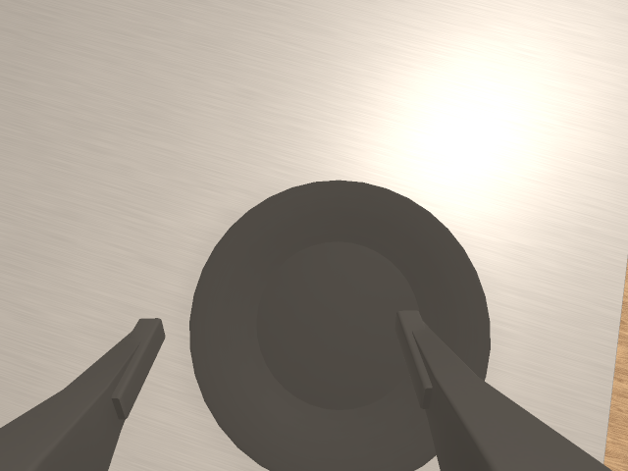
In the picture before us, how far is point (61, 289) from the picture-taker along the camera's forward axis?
0.356 meters

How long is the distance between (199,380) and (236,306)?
6.6cm

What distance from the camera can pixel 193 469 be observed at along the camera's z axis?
0.323 metres

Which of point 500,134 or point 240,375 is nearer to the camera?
point 240,375

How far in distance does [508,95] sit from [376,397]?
0.329 metres

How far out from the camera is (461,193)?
0.379 metres

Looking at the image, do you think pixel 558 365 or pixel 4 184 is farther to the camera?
pixel 4 184

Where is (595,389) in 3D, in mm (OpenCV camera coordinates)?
(246, 134, 339)

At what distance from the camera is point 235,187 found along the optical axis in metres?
0.379

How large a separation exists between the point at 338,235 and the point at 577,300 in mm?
227

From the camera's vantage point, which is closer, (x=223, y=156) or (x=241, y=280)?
(x=241, y=280)

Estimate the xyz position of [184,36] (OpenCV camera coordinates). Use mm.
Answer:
(-139, -214, 418)

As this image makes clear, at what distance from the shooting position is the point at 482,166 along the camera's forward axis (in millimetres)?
386

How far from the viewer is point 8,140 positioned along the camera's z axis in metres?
0.389

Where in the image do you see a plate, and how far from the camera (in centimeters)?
(330, 327), 34.6 centimeters

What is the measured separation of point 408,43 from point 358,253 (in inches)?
9.37

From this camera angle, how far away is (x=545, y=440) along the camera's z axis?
7.4cm

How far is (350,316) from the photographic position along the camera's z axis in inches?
13.71
